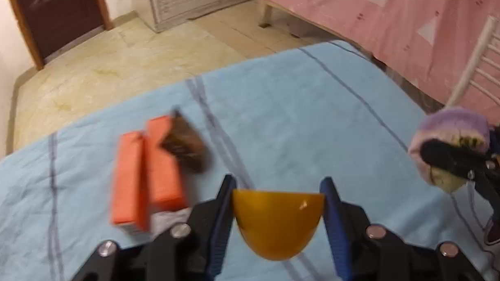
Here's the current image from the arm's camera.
(1) Does the yellow plastic half-shell at (277, 222) fit in 5.2 cm of space side to side? Answer yes or no.
Solution: yes
(2) Checking: how far is the yellow plastic half-shell at (277, 222) from my camera right now?
Solution: about 9 cm
